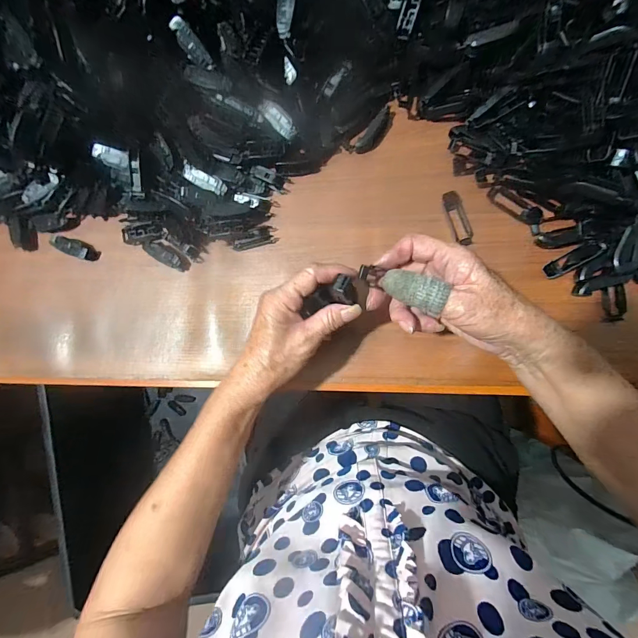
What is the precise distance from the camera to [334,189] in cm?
39.2

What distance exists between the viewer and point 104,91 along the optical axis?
0.34m

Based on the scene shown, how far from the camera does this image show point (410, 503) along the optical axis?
31.0 cm

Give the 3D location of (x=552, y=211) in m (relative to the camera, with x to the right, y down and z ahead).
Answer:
(0.237, -0.110, 0.347)

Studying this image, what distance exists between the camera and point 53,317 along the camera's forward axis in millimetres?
413

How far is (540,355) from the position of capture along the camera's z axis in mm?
255

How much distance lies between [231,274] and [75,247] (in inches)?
7.37

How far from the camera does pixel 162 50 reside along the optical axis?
33.2 cm

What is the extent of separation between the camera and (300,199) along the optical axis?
0.39 metres

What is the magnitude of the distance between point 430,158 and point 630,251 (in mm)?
208

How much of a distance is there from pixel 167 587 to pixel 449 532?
0.759 feet

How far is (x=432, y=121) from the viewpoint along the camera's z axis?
1.234 ft

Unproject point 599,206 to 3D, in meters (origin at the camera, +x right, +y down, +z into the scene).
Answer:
(0.267, -0.107, 0.325)

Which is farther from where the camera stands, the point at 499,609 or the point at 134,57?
the point at 134,57

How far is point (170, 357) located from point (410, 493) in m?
0.29

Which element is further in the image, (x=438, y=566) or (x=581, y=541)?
(x=581, y=541)

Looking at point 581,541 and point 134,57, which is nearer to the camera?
point 134,57

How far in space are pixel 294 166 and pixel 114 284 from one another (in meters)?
0.26

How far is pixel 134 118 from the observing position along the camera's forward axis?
0.35 meters

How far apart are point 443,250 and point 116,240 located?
0.37m

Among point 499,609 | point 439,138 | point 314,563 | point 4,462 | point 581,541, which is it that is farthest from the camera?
point 4,462

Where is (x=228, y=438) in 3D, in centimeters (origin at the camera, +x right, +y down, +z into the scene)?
(-7.7, 10.1, 28.9)

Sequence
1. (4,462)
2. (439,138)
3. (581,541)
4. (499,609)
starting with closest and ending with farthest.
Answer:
(499,609) < (439,138) < (581,541) < (4,462)
